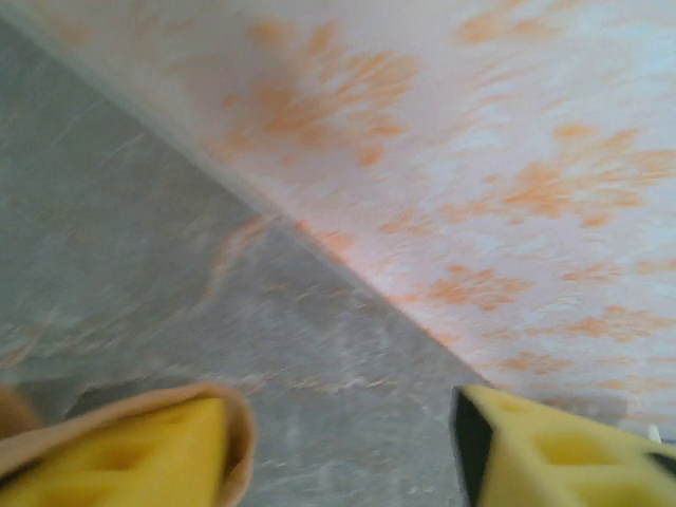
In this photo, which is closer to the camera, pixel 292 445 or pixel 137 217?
pixel 137 217

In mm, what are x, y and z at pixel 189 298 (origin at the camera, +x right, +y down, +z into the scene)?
(-41, 13, 120)

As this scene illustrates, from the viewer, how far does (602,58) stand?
0.333 feet

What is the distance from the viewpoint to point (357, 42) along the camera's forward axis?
10.7 cm

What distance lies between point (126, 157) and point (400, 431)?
0.176 meters

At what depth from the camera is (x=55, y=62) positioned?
0.099 m

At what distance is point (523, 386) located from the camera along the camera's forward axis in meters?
0.375

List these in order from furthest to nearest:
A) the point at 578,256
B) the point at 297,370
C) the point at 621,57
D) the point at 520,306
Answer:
the point at 520,306 → the point at 578,256 → the point at 297,370 → the point at 621,57

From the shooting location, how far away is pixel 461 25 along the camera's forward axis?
9.9 centimetres

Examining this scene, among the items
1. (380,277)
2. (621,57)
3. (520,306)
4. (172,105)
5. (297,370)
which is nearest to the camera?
(621,57)

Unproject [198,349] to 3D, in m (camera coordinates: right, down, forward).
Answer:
(-0.039, 0.027, 0.120)

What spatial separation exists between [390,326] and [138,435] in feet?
0.521

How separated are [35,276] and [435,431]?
0.221 meters

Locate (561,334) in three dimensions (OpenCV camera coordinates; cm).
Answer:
(14.4, 5.0, 25.9)

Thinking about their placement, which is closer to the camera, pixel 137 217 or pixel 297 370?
pixel 137 217

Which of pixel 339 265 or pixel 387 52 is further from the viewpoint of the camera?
pixel 339 265

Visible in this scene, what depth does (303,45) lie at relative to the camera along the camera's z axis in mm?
110

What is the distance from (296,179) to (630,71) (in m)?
0.105

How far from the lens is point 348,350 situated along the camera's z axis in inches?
7.16

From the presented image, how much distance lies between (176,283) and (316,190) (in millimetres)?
68

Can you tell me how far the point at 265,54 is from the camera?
0.113 meters

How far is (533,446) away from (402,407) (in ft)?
0.512

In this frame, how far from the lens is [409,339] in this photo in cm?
23.2
